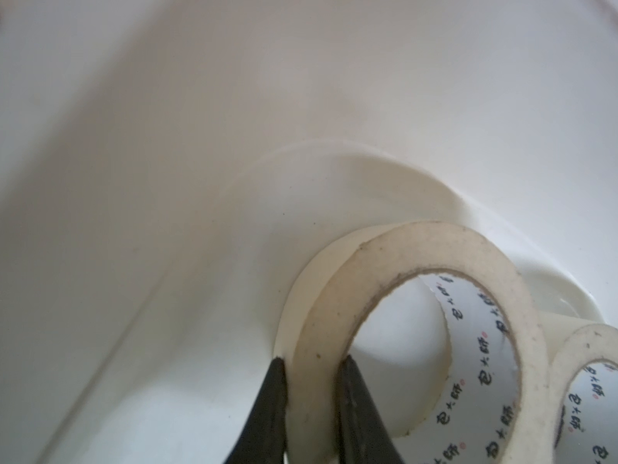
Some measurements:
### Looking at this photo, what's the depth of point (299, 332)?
~3.3 inches

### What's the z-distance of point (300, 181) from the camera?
~4.6 inches

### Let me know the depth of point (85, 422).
~3.8 inches

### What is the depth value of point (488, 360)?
~4.6 inches

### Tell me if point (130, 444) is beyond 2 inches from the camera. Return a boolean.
true

